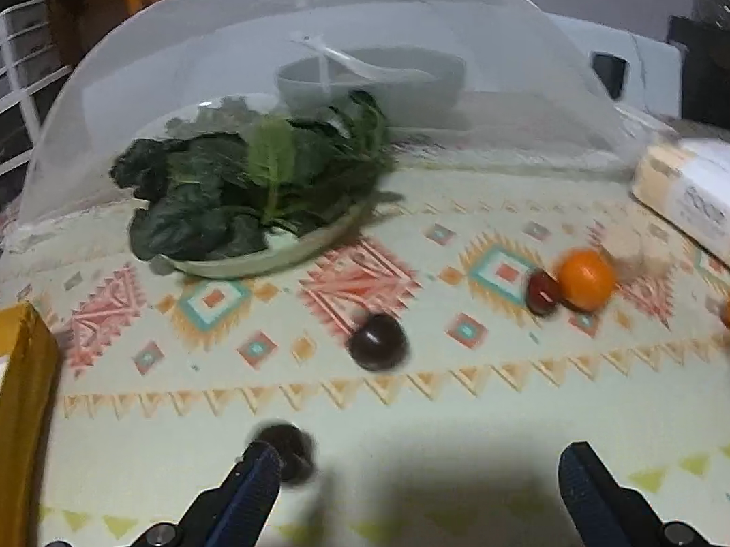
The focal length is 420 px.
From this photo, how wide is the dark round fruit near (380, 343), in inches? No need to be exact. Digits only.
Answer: 1
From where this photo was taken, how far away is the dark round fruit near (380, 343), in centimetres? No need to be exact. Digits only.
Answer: 20
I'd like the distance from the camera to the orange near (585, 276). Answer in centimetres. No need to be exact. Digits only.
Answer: 22
